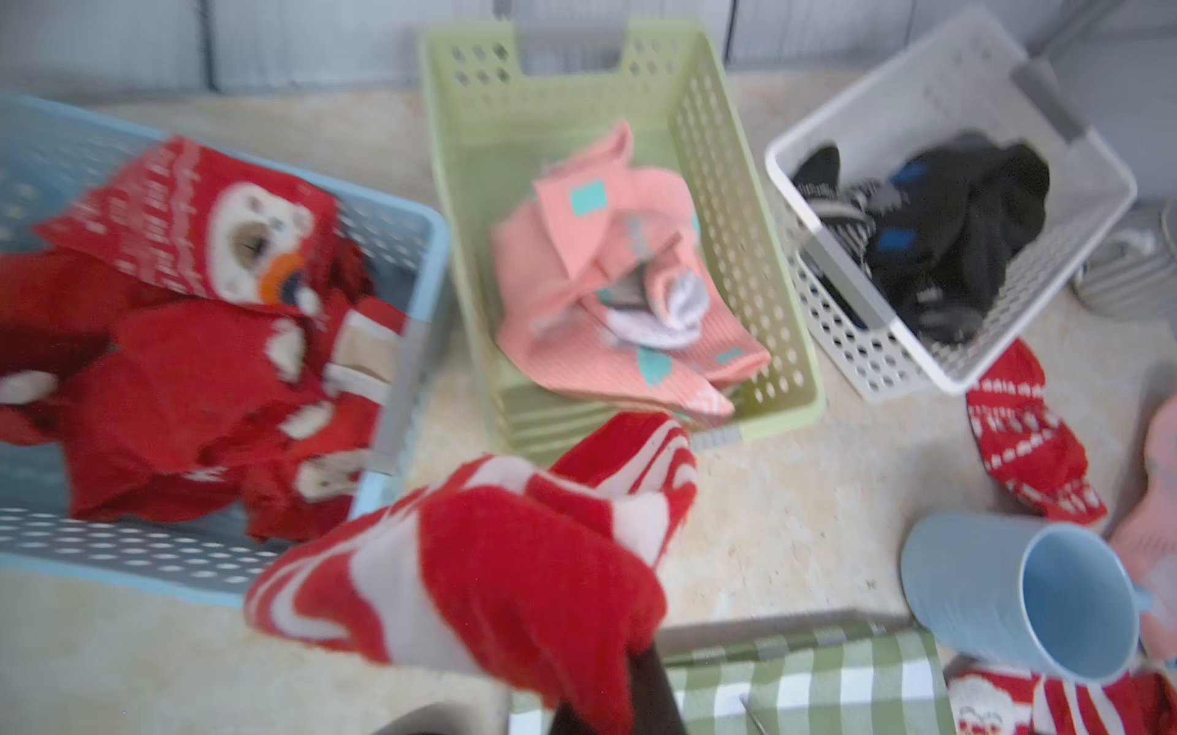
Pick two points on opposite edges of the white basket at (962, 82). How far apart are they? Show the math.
Physical size ~ 21.0 cm
Edges: (839, 95), (1028, 322)
Apparent size = sqrt((1028 - 839)**2 + (322 - 95)**2) = 295 px
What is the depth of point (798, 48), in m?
0.440
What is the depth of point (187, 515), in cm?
24.8
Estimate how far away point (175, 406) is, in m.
0.222
